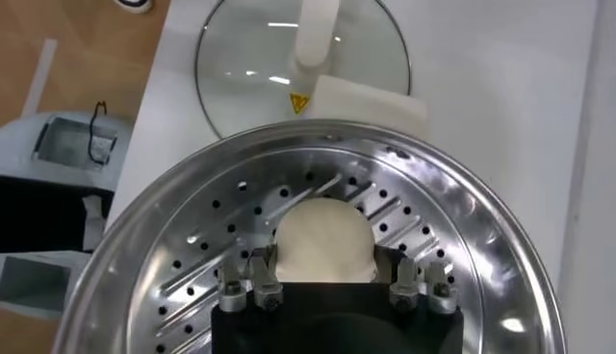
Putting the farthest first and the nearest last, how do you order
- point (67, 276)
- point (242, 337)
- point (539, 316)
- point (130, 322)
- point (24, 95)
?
point (24, 95) > point (67, 276) > point (130, 322) > point (539, 316) > point (242, 337)

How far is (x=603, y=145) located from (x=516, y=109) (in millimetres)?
117

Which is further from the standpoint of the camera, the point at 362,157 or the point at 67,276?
the point at 67,276

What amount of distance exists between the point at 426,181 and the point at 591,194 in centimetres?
34.8

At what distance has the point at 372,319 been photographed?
13.6cm

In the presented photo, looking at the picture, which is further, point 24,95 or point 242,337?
point 24,95

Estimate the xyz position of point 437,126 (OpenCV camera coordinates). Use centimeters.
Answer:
(17.1, -7.0, 42.7)

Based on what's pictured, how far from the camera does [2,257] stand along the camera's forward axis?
82.9cm

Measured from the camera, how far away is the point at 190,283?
0.244m

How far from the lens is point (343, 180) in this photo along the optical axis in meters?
0.252

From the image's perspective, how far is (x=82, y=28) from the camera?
3.790 feet

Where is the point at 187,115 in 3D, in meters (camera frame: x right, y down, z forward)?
(-0.162, -0.081, 0.408)

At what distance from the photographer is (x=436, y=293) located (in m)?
0.149

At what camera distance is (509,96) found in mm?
441

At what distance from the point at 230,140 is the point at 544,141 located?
0.444 metres

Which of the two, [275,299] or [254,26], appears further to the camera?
[254,26]

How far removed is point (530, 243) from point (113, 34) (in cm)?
142.9

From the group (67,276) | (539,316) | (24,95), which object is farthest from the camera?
(24,95)

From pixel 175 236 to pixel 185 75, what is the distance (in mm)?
263

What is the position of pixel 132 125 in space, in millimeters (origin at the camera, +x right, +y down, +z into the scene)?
(-543, -160, 948)

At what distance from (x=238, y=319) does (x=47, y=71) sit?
56.23 inches

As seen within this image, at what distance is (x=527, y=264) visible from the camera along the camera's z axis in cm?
19.9

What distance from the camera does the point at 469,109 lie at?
1.423 feet
